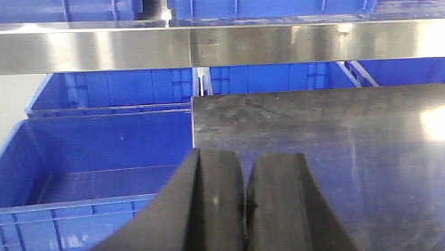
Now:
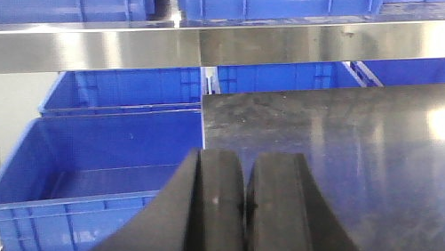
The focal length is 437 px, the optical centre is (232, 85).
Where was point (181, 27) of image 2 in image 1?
[171, 26]
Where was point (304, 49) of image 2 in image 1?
[297, 49]
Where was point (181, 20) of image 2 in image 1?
[171, 19]
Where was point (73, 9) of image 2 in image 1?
[57, 8]
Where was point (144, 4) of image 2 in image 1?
[132, 2]
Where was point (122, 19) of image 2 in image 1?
[108, 18]
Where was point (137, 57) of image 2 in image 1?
[126, 57]
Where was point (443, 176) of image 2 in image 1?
[441, 181]
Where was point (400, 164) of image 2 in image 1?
[396, 168]
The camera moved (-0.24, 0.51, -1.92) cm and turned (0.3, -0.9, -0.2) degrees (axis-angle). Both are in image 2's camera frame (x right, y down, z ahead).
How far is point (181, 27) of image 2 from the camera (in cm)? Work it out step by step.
Same point in image 1: (171, 26)
Lens distortion: small
Without the rotation = (171, 26) rotated by (-0.3, 0.9, 0.2) degrees = (178, 28)
Parallax in x = 178 - 181 = -3 px, too small to triangulate
Estimated depth ≈ 60.7 cm
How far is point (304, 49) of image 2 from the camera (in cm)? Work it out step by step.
Same point in image 1: (297, 49)
Lens distortion: small
Without the rotation = (297, 49) rotated by (-0.3, 0.9, 0.2) degrees = (304, 51)
Parallax in y = 51 - 49 = 2 px, too small to triangulate
Estimated depth ≈ 62.6 cm
